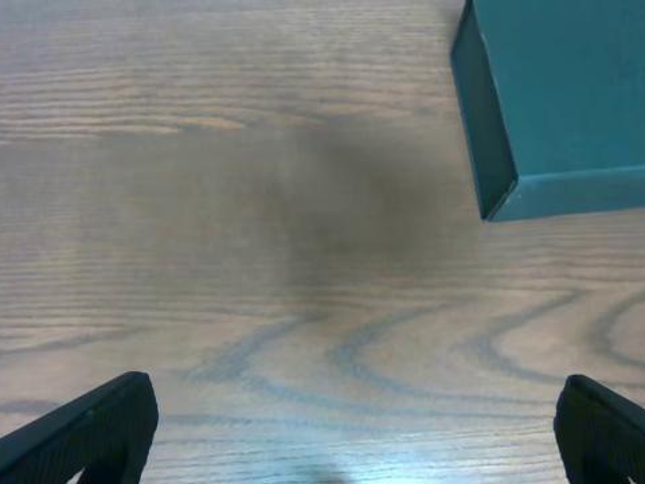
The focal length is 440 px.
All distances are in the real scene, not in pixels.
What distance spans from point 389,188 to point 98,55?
321mm

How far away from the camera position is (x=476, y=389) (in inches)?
13.02

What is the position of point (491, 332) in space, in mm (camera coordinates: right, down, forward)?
(137, 73, 343)

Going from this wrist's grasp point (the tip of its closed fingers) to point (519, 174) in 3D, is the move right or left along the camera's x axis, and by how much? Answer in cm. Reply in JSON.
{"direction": "right", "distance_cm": 13.1}

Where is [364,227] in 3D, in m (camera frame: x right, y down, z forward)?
(0.037, -0.012, 0.377)

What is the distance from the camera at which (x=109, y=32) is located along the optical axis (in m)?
0.458

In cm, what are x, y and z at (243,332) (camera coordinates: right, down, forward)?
(-6.2, 7.3, 35.6)

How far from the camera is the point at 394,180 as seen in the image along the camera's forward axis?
0.389 meters

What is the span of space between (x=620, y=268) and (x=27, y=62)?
590mm

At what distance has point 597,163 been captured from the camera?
0.952 feet

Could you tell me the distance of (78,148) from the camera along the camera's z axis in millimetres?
417

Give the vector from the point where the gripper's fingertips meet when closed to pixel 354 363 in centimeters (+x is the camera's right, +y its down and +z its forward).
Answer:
(2.0, 6.2, 24.8)

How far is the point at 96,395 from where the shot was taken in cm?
8.3

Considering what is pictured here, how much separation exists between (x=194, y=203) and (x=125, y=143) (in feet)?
0.305

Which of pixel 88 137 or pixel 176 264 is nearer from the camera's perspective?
pixel 176 264

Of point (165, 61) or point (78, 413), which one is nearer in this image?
point (78, 413)

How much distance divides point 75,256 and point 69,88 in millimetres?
174

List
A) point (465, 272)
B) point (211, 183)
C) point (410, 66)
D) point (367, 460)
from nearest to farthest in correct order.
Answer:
point (367, 460) → point (465, 272) → point (211, 183) → point (410, 66)

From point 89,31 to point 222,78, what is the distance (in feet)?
0.503

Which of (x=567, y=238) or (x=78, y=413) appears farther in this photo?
(x=567, y=238)

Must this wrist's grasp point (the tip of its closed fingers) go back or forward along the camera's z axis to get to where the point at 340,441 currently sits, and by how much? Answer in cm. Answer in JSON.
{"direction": "forward", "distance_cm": 23.1}

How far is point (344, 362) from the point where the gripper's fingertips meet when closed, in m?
0.256

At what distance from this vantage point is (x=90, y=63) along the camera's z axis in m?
0.446

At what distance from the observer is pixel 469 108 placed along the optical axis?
0.385m

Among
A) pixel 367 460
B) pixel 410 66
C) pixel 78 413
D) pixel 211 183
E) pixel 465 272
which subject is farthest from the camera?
pixel 410 66

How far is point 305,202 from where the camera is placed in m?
0.387

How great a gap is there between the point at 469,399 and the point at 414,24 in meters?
0.364
